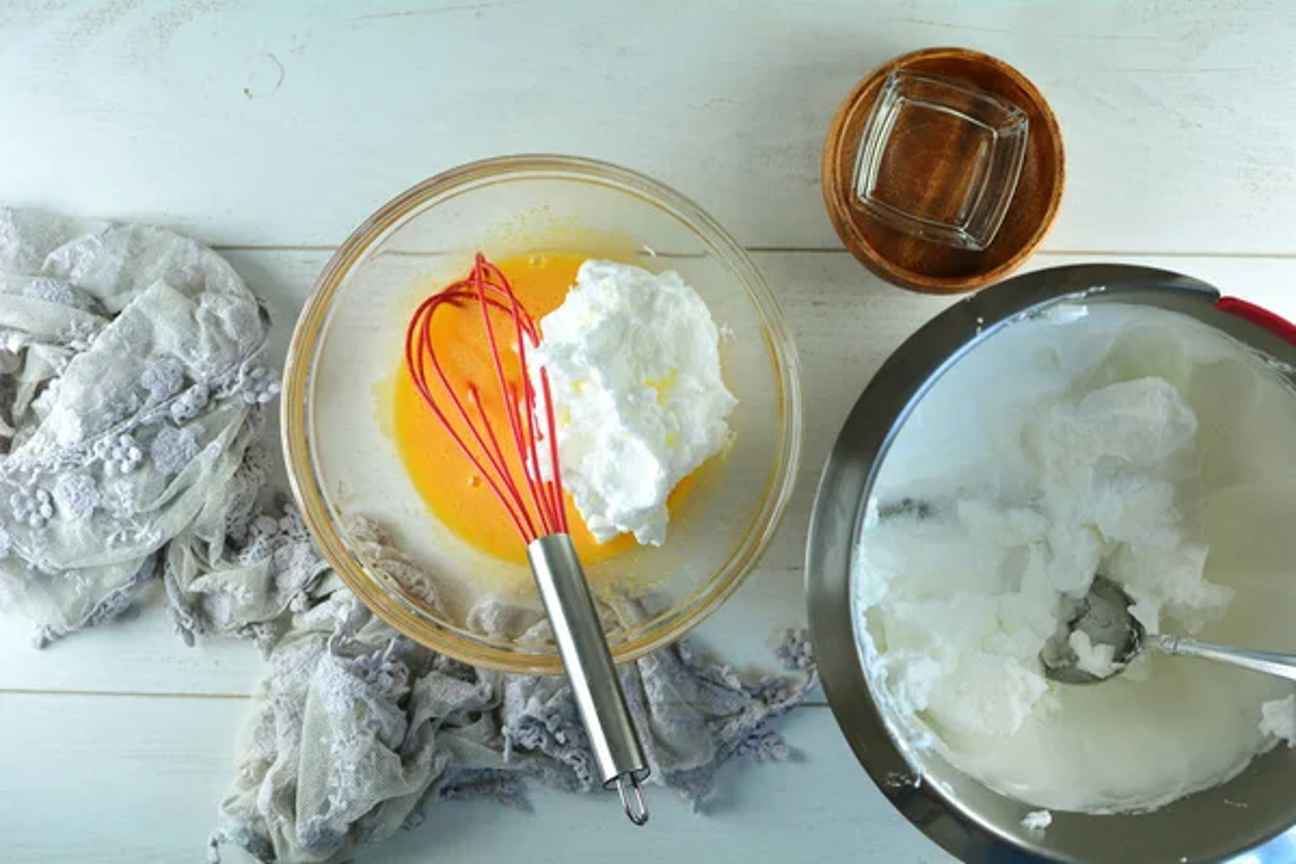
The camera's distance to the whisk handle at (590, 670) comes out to 63.1 cm.
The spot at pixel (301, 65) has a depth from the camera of 74.8 cm.
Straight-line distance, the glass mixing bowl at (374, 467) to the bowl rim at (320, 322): 6.8 cm.
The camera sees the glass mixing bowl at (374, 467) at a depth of 72.9 cm.
